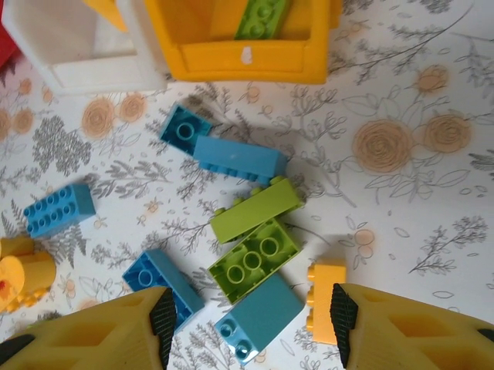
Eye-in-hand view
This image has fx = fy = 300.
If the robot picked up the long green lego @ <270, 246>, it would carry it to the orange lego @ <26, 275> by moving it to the left in the frame.
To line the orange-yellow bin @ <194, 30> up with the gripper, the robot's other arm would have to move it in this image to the right.
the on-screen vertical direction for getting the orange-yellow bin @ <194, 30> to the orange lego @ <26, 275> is down
